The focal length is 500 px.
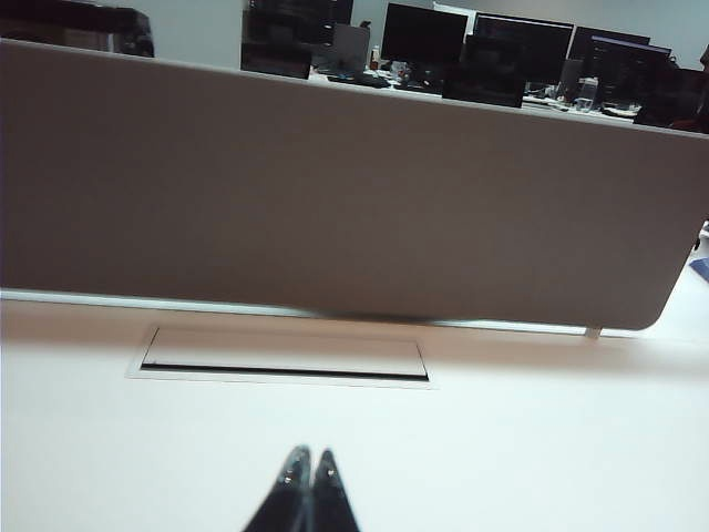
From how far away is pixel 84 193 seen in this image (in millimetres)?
672

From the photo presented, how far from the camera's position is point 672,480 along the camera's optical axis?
1.946 ft

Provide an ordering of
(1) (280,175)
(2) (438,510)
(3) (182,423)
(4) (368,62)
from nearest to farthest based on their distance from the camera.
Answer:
(2) (438,510) → (3) (182,423) → (1) (280,175) → (4) (368,62)

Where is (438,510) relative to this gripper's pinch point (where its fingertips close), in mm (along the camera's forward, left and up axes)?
(419, -85, -209)

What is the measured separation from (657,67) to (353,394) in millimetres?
3888

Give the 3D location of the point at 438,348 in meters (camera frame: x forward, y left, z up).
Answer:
(0.775, -0.114, -0.125)

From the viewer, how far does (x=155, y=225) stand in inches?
27.59

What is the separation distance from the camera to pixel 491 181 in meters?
0.719

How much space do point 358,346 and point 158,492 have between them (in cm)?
33.7

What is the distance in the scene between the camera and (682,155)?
732mm

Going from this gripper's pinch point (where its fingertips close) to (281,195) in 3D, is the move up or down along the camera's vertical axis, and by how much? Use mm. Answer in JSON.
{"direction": "up", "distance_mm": 138}

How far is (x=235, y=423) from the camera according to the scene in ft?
1.902

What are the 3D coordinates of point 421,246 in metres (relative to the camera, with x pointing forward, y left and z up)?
(0.755, -0.087, 0.031)

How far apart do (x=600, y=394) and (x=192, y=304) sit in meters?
0.625

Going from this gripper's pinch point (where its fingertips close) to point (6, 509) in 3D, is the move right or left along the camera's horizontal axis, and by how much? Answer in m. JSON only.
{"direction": "left", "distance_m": 0.313}

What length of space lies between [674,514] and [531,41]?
3.853 meters

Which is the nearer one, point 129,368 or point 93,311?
point 129,368

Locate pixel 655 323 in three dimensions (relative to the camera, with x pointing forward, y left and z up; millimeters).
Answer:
(868, -500, -96)

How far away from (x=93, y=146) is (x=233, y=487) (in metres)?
0.454

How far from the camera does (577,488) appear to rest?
56.5 cm

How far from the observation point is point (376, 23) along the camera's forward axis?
405.4cm

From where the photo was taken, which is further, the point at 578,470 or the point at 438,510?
the point at 578,470

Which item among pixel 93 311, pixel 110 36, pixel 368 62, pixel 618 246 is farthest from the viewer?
pixel 368 62

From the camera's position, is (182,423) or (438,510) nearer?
(438,510)

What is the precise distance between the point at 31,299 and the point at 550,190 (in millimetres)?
776

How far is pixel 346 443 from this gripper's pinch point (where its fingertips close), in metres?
0.507

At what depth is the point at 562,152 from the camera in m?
0.710
